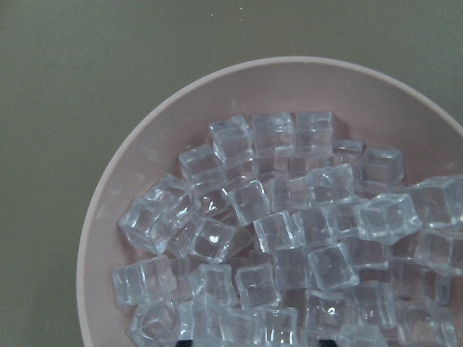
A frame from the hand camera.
**Question:** Does the ice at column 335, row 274 come in narrower than 1 cm?
**Answer:** no

**Question:** For the ice to reach the pink bowl at column 380, row 111, which vertical direction in the image does it need to move?
**Answer:** up

